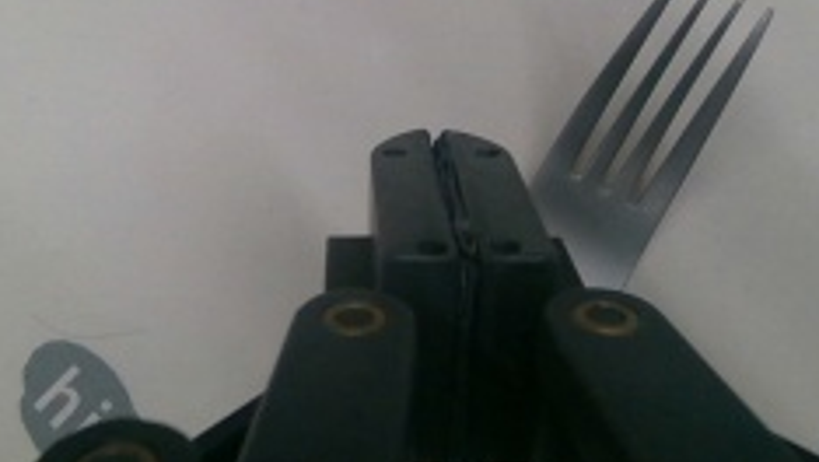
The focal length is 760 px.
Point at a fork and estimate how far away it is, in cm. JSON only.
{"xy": [603, 197], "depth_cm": 14.4}
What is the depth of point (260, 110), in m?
0.150
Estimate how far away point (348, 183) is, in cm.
14.8
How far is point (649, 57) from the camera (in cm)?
15.2
